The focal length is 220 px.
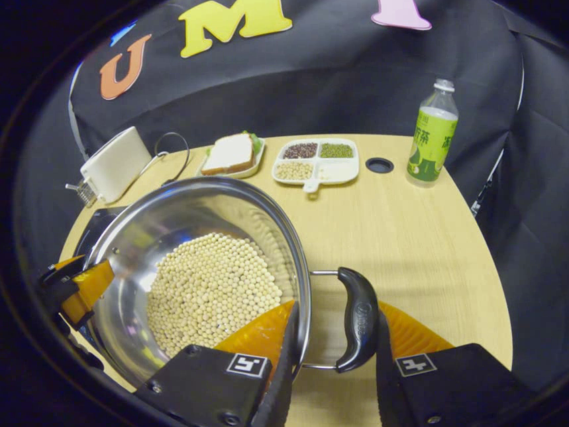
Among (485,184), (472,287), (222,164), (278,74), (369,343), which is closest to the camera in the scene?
(369,343)

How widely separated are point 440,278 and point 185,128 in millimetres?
838

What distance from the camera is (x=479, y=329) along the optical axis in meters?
0.131

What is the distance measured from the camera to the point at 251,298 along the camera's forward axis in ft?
0.608

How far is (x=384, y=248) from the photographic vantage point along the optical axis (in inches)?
9.95

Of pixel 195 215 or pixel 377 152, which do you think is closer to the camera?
pixel 195 215

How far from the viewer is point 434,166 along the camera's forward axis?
279mm

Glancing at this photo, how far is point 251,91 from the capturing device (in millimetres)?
542

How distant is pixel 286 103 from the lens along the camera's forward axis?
564 mm

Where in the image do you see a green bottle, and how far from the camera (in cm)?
(432, 135), 24.1 cm

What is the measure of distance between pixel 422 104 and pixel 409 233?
0.749 feet

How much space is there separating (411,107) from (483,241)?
0.515 meters

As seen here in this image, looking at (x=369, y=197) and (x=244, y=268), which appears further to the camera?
(x=369, y=197)

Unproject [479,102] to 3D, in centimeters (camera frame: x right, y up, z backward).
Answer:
(57.0, 41.8, -35.8)

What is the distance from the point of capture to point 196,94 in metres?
0.554

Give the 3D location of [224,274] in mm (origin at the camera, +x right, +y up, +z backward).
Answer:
(-65, -70, -208)

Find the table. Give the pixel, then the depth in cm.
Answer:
[422,237], 25.0 cm

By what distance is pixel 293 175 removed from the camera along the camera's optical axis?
382mm

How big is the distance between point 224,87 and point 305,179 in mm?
473
